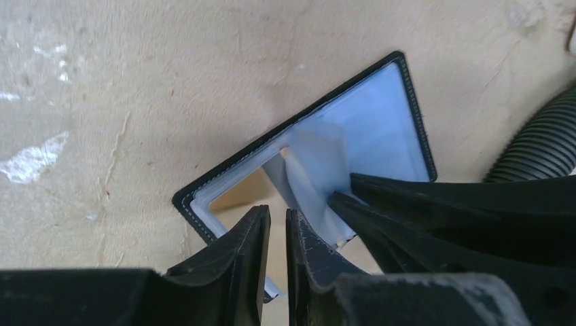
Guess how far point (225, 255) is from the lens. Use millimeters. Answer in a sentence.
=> Point (225, 255) lies at roughly 84 millimeters from the camera.
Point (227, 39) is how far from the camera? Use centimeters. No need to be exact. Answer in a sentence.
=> The camera sees point (227, 39) at a depth of 14 centimeters.
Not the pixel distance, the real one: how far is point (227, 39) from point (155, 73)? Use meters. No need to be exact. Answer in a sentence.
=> Between point (227, 39) and point (155, 73), the distance is 0.04 meters.
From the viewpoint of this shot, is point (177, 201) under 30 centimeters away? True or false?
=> True
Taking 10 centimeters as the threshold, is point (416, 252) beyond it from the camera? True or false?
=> True
